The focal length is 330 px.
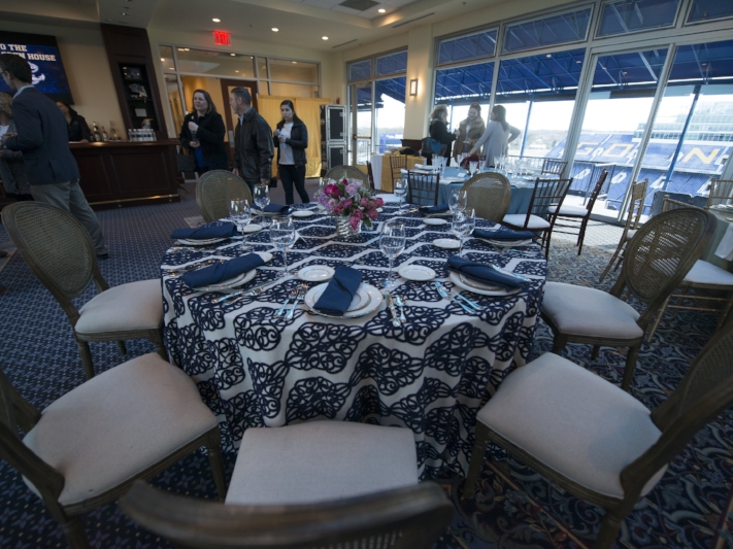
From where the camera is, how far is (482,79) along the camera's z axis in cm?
696

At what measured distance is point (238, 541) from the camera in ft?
1.09

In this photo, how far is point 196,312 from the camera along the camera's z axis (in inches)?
41.3

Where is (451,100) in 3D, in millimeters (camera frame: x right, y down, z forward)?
(1937, -4021, 7604)

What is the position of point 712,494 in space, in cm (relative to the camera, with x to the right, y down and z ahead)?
(140, 89, 136)

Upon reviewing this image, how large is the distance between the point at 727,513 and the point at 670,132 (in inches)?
218

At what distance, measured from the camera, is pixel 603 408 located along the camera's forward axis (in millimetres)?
1053

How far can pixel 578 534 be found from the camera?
1.21 meters

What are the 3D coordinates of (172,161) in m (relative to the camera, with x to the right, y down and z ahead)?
(-3.61, -2.10, 6.00)

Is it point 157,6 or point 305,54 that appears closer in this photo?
point 157,6

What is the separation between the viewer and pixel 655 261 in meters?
1.62

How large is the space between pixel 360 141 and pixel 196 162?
19.9 ft

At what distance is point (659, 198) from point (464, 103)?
4.69 meters

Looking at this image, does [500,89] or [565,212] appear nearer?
[565,212]

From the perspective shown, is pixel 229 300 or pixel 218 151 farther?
pixel 218 151

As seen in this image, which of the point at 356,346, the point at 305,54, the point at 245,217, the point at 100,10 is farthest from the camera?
the point at 305,54

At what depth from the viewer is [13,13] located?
5202 millimetres

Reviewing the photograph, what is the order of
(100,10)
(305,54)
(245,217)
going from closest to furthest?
(245,217) < (100,10) < (305,54)

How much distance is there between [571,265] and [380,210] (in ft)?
8.18

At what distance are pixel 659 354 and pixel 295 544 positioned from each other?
8.95 feet

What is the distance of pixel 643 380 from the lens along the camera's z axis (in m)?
1.95

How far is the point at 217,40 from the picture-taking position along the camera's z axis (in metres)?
7.40

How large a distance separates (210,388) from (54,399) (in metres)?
1.15
